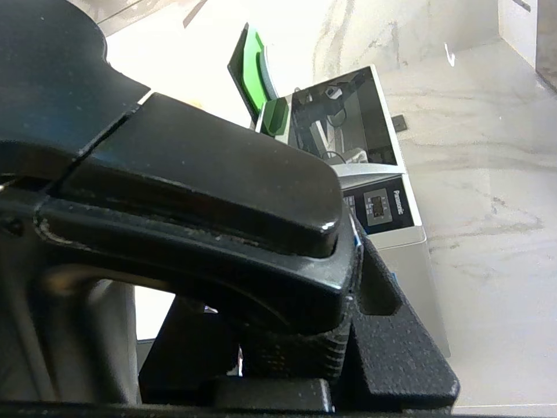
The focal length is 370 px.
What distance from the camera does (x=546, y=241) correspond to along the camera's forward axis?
0.769m

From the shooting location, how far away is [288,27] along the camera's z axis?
1392 mm

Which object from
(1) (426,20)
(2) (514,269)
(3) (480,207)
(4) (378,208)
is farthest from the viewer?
(1) (426,20)

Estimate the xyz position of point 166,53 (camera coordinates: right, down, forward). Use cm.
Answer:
(-8.2, -11.4, 26.9)

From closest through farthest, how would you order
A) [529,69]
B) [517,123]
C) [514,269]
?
[514,269]
[517,123]
[529,69]

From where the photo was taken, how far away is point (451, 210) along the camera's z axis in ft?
2.967

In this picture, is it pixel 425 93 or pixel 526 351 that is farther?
pixel 425 93

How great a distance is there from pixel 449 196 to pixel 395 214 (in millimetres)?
536

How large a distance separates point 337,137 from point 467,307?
1.330ft

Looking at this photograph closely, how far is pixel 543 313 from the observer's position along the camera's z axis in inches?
26.68

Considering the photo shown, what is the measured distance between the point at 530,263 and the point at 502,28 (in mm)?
938

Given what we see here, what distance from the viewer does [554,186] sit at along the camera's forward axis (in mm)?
851

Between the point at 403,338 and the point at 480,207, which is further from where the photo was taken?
the point at 480,207

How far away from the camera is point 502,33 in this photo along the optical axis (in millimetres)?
1322

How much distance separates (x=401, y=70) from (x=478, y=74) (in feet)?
0.954

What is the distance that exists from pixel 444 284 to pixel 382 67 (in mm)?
1010

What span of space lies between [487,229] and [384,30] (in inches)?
35.89

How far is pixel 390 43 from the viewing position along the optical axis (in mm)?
1445

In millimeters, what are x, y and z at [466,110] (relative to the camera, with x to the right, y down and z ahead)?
(551, -292, 1150)

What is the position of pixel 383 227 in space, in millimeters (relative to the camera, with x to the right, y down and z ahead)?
(126, 23, 466)

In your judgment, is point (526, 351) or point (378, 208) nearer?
point (378, 208)

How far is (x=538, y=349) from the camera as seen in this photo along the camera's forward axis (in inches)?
25.31

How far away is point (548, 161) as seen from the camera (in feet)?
2.973
